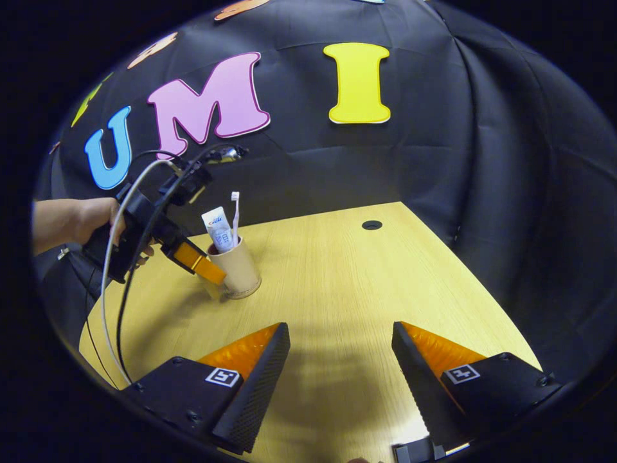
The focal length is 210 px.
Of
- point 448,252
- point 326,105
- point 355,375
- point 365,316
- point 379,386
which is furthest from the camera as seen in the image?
point 326,105

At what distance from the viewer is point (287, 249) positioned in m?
0.528

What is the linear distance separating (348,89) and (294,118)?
0.166 m

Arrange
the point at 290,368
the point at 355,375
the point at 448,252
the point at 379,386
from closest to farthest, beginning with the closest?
the point at 379,386 → the point at 355,375 → the point at 290,368 → the point at 448,252

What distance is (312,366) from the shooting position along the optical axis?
22.3cm

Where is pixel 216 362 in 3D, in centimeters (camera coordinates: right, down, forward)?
(-5.6, 8.2, 8.6)

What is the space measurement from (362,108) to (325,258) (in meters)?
0.442

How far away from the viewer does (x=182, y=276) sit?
1.638ft

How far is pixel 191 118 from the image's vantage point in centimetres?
42.2

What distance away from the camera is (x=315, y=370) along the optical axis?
21.7cm

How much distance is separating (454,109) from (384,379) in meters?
0.728

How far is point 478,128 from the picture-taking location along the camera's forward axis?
37.2 centimetres

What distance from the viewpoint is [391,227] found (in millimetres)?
511

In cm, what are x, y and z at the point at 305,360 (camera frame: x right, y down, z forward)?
(-1.1, 20.1, 23.5)

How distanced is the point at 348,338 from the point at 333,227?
1.219 feet

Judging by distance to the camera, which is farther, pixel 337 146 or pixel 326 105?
pixel 337 146

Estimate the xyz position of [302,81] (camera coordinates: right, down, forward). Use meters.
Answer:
(-0.034, -0.427, 0.392)

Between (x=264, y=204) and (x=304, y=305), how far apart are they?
0.415 meters

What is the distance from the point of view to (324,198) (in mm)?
633

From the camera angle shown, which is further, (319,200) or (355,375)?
(319,200)

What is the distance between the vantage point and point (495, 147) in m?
0.346

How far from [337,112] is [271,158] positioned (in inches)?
8.85

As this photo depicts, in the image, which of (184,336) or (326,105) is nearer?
(184,336)
